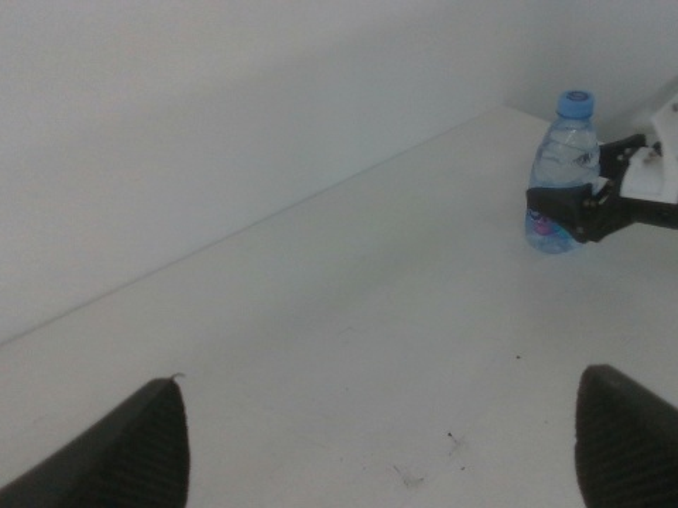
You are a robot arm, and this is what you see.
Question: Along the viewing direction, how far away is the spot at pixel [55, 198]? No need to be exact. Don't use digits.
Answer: Twenty-four inches

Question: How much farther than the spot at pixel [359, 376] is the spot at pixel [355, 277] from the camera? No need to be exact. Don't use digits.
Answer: Four inches

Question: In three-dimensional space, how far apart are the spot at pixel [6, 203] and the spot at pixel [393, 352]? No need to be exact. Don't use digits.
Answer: Fourteen inches

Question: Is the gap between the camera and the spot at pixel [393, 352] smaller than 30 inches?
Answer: Yes

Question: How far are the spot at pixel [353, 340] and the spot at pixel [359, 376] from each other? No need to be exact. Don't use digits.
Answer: Two inches

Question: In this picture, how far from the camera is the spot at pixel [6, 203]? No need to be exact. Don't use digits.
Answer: Twenty-three inches

